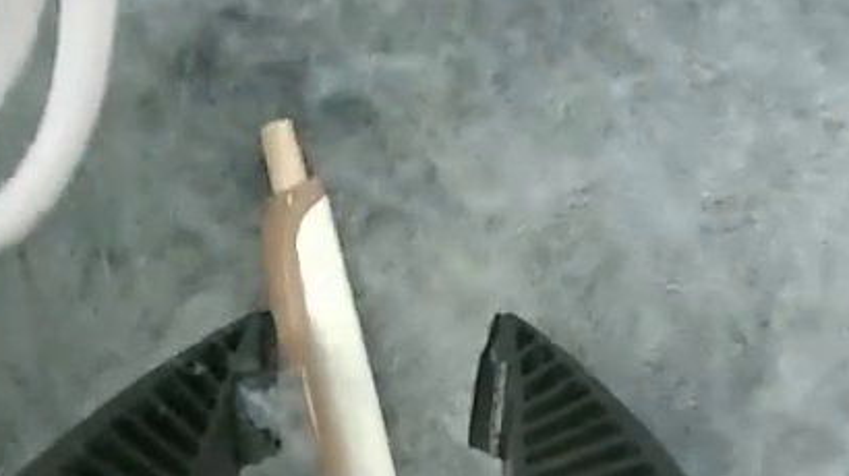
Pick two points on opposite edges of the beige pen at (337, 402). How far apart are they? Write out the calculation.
Real size ≈ 1.1 cm
Endpoints: (310, 409), (376, 393)
Apparent size = sqrt((376 - 310)^2 + (409 - 393)^2) = 68 px
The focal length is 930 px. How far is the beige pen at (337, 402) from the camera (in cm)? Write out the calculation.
Depth = focal length * real size / apparent size = 930 * 1.1 / 68 = 15.0 cm
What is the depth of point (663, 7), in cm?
17.9
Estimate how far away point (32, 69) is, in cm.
15.6
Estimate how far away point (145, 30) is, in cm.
16.1
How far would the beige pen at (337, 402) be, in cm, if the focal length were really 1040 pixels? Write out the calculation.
Depth = focal length * real size / apparent size = 1040 * 1.1 / 68 = 16.8 cm
